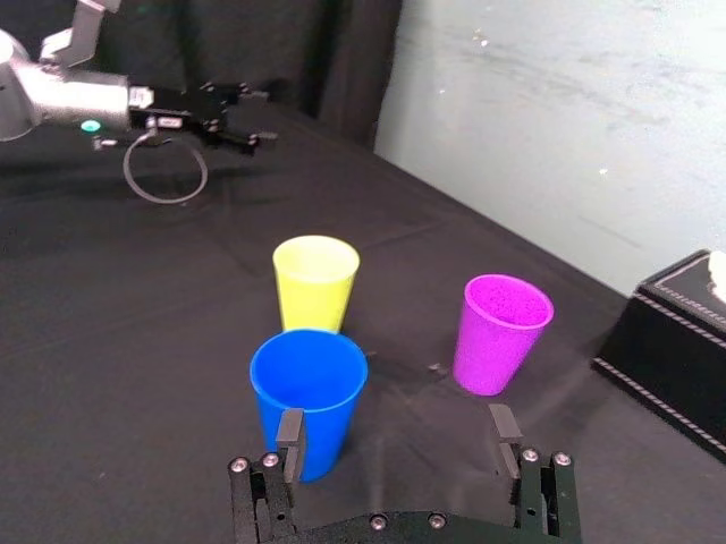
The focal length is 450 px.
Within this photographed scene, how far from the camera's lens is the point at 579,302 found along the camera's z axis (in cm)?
48.5

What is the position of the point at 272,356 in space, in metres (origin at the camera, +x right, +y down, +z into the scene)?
(-0.058, 0.047, 0.274)

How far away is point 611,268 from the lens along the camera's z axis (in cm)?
76.8

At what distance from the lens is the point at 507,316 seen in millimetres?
369

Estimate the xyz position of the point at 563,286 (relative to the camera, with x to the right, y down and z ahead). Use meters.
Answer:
(0.223, 0.008, 0.507)

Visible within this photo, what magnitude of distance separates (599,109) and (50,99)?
0.747m

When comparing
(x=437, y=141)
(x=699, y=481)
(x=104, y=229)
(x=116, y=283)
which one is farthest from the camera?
(x=437, y=141)

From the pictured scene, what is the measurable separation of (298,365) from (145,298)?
0.195 meters

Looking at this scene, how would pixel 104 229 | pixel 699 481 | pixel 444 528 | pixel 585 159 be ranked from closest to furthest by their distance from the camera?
1. pixel 444 528
2. pixel 699 481
3. pixel 104 229
4. pixel 585 159

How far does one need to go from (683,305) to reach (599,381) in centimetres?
9.8

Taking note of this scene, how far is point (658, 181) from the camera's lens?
67.4 centimetres

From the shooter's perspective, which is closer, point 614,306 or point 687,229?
point 614,306

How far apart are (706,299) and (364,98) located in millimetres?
814

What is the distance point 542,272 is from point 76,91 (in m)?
0.524

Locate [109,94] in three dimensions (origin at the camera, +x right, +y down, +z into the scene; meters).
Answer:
(-0.253, -0.181, 0.434)

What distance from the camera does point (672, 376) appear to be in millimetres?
344

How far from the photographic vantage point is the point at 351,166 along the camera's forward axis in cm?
72.4

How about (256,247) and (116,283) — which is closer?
(116,283)

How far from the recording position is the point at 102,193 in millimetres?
549

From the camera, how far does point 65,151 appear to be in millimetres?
632

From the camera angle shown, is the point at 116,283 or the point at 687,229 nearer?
the point at 116,283

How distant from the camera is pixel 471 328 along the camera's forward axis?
0.328m

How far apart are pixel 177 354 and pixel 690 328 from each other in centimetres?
39.0
